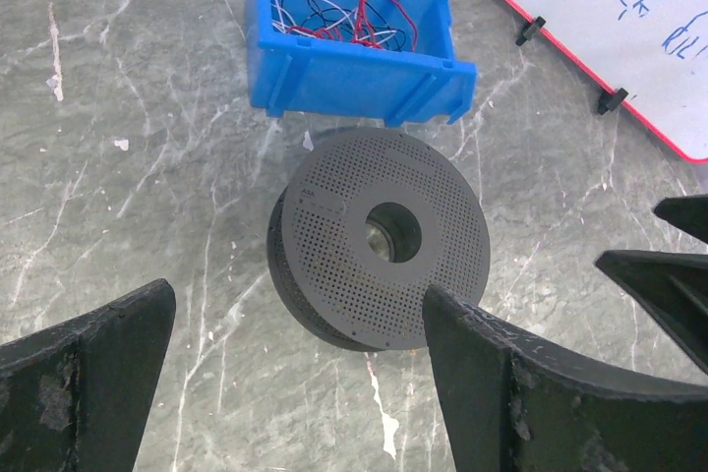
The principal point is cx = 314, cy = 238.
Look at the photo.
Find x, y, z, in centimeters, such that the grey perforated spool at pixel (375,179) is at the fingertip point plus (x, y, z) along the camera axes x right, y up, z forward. [6.0, 7.0, 22.7]
